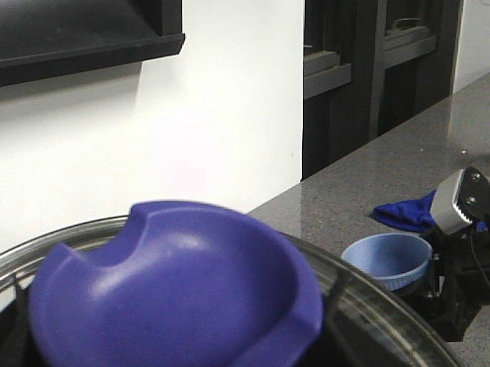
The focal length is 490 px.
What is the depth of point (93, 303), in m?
0.100
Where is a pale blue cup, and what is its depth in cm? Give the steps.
Position in the image: (395, 258)
Edges: (366, 237), (423, 275)
Apparent size = √((423 − 366)² + (275 − 237)²) = 69 px
Physical size ≈ 6.4 cm
Distance = focal length × physical size / apparent size = 490 × 6.4 / 69 = 45.4 cm
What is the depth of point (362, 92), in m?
1.694
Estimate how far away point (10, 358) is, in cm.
8.0
